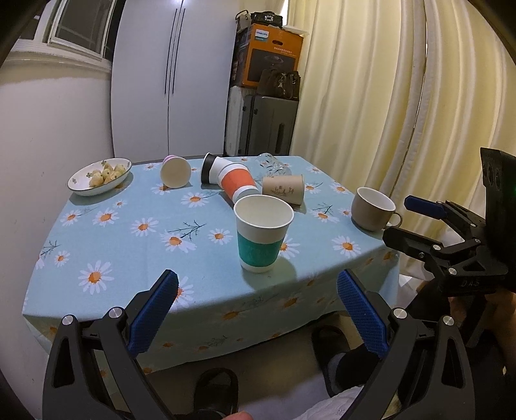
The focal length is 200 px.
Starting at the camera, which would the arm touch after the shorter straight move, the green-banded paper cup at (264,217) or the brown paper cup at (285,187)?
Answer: The green-banded paper cup.
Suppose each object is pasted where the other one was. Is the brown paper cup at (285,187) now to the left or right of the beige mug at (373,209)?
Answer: Right.
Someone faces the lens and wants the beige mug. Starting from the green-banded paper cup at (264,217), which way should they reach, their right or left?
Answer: Left.
